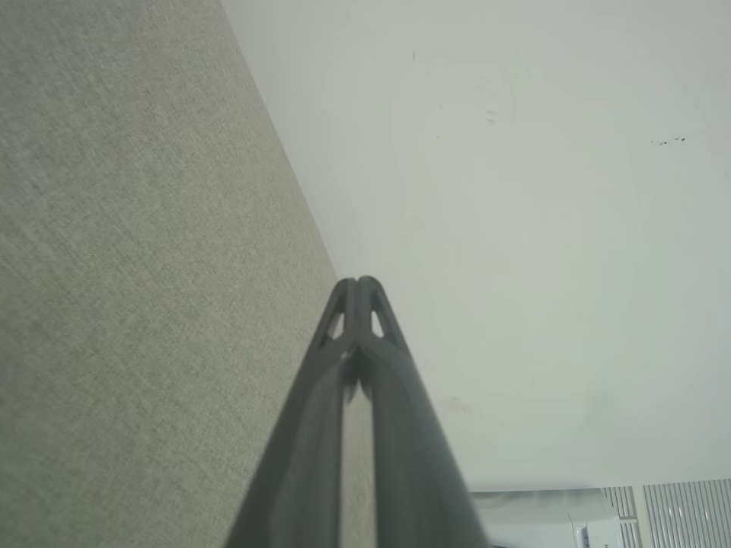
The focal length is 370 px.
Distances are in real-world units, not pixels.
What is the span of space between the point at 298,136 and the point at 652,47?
518 mm

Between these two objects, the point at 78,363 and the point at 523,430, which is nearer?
the point at 78,363

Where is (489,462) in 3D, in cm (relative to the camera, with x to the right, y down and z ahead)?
(37.3, 56.4, 112.3)

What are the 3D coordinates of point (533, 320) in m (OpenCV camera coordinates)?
(0.353, 0.097, 0.780)

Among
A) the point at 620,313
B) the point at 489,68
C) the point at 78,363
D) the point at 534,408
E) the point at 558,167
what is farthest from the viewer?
the point at 534,408

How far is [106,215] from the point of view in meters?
0.171

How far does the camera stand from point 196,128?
24.7 cm

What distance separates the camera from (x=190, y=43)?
25.9 centimetres

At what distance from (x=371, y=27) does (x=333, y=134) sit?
15.4cm

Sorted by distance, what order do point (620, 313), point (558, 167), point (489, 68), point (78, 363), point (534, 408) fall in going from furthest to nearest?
point (534, 408), point (620, 313), point (558, 167), point (489, 68), point (78, 363)

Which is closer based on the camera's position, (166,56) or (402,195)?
(166,56)

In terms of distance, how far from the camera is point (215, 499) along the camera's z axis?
0.212 m

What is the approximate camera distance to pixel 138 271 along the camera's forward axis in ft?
0.602

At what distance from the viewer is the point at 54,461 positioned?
139mm

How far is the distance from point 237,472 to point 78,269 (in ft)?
0.489

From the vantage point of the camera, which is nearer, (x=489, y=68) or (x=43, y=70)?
(x=43, y=70)

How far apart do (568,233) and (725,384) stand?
593 millimetres

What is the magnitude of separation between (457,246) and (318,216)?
257 mm

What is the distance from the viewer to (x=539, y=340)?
815 mm

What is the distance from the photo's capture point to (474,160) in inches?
23.13

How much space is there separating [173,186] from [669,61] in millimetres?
646

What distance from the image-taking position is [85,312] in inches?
6.10

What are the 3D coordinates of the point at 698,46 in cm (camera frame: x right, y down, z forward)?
(45.7, -31.3, 46.9)
